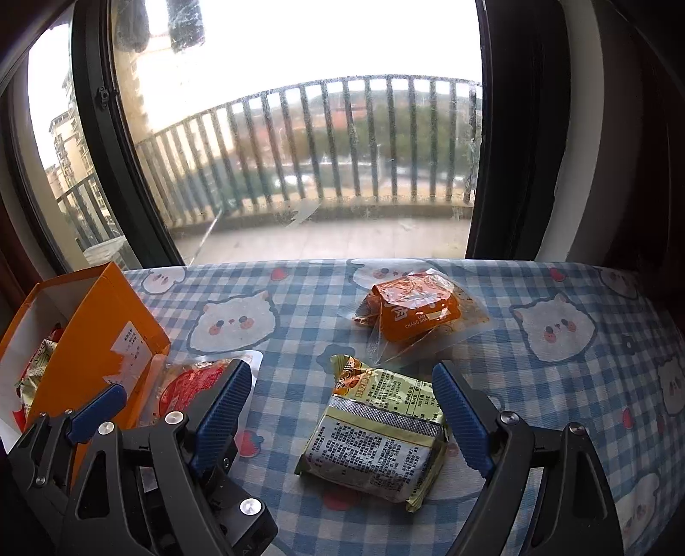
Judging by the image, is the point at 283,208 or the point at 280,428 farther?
the point at 283,208

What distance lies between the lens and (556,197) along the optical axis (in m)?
0.30

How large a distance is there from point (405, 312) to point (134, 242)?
0.65 metres

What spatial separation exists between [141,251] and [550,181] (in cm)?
86.3

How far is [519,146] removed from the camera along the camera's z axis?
293 millimetres

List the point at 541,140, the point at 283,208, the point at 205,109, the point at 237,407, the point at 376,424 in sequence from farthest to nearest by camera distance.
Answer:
the point at 283,208 → the point at 205,109 → the point at 541,140 → the point at 376,424 → the point at 237,407

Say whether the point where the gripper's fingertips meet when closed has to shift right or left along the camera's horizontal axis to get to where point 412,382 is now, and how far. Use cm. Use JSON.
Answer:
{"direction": "right", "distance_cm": 4.6}

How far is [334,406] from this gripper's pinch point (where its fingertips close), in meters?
0.05

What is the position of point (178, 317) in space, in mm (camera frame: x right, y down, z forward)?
(-195, 29, 272)

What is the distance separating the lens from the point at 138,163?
0.42 m

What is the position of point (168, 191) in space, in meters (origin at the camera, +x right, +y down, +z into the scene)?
(-0.418, -0.247, 0.502)

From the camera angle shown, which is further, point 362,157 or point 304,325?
point 362,157

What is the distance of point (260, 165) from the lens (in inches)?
18.19

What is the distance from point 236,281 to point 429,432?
0.27 meters

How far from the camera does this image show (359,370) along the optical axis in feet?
0.58

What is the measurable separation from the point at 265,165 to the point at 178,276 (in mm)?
276

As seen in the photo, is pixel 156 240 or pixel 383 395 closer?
pixel 383 395

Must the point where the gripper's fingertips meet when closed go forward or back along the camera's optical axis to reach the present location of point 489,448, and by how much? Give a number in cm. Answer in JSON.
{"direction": "back", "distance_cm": 7.5}

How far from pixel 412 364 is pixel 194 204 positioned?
592 millimetres

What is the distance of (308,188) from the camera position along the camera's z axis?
492mm

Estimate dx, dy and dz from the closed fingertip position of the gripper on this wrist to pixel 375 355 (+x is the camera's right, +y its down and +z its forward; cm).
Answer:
(2.4, 0.9, 6.1)

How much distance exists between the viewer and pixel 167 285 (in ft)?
1.06

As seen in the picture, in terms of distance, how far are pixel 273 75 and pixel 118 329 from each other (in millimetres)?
439

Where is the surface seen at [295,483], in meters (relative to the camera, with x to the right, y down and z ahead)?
(-0.031, 0.129, 0.143)

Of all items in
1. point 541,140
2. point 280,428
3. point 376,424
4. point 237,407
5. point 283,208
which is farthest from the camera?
point 283,208

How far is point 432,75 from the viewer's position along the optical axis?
295 mm

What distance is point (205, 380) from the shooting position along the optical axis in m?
0.19
